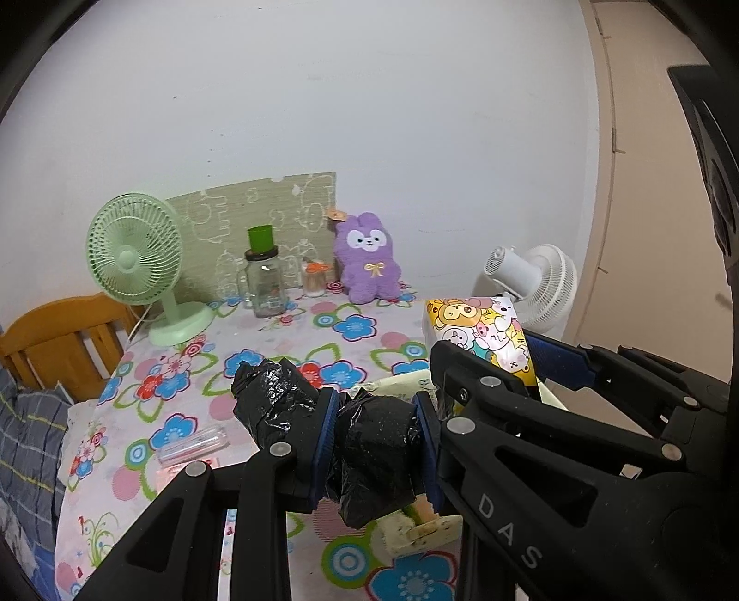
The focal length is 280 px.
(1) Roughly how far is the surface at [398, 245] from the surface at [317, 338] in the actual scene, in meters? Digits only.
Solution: 0.375
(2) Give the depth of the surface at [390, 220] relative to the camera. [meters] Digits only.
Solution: 0.705
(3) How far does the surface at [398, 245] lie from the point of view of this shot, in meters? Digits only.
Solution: 0.747
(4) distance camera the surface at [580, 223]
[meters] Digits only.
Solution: 0.884
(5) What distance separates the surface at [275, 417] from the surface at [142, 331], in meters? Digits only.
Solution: 0.669
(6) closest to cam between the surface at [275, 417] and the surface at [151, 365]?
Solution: surface at [275, 417]
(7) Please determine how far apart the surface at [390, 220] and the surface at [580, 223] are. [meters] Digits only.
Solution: 0.836
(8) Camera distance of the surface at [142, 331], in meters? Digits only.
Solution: 0.527
